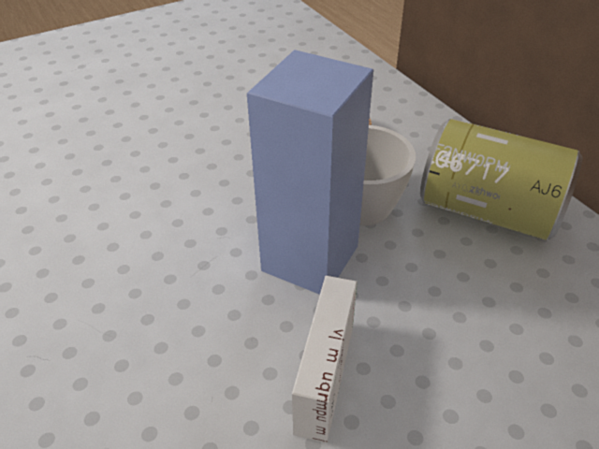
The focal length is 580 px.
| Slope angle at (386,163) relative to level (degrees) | 76 |
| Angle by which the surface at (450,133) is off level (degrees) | 11 |
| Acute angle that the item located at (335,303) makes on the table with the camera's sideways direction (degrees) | 76 |
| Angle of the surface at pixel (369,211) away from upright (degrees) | 16 |
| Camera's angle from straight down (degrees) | 46 |
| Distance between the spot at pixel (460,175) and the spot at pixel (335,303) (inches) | 6.3 |
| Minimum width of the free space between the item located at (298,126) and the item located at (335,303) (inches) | 0.8 |
